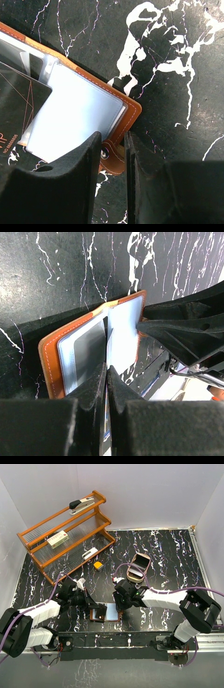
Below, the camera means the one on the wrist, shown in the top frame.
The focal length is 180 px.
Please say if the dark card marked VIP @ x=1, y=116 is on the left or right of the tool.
Left
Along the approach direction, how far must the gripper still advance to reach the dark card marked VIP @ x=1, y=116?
Roughly 1.0 centimeters
